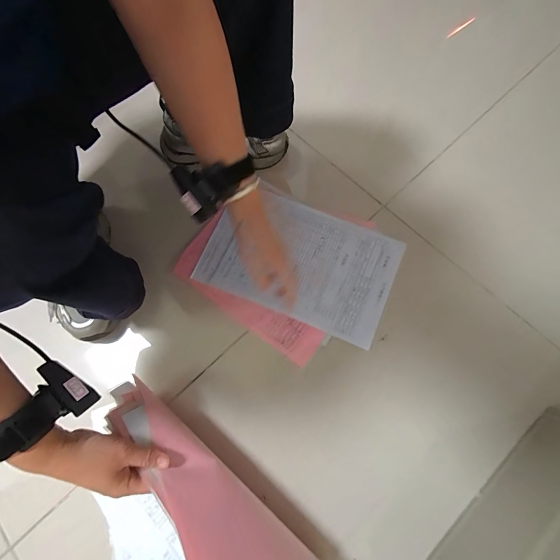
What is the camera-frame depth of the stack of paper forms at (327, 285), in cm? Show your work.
Opposite edges: (189, 244), (378, 325)
True size across the view: about 37.2 cm
Apparent size = sqrt((378 - 189)^2 + (325 - 244)^2) = 206 px
Focal length: about 310 px
Depth = focal length * true size / apparent size = 310 * 37.2 / 206 = 56.0 cm
